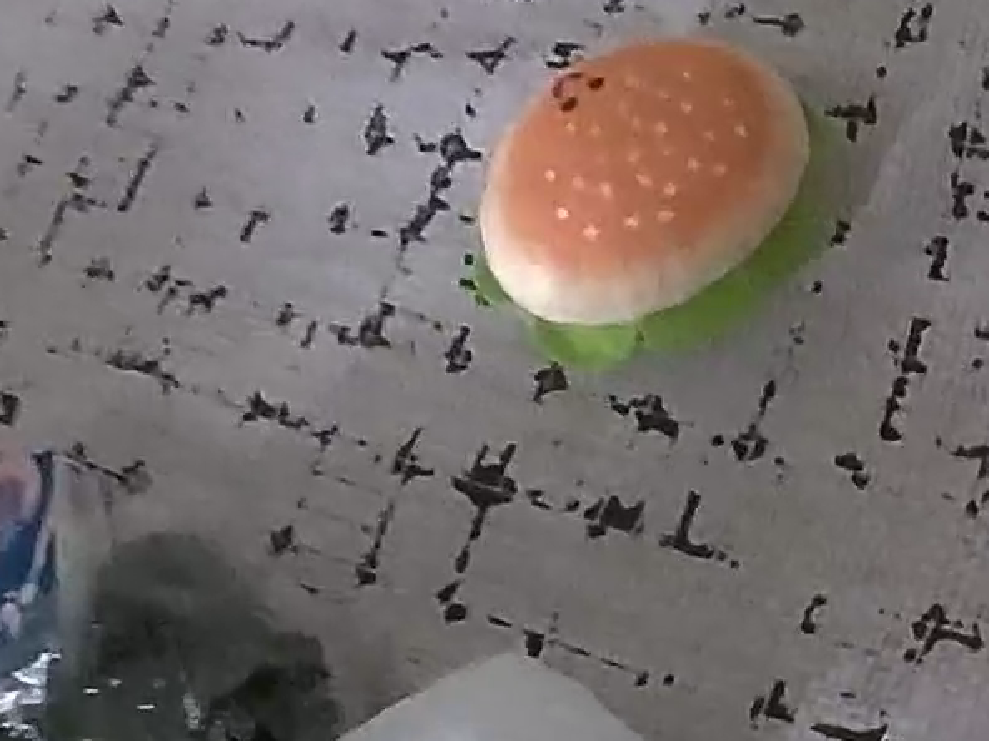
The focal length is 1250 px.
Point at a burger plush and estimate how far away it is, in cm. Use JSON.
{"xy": [638, 193], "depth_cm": 19.0}
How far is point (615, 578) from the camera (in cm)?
20.1
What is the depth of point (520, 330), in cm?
22.6
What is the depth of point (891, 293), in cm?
19.7
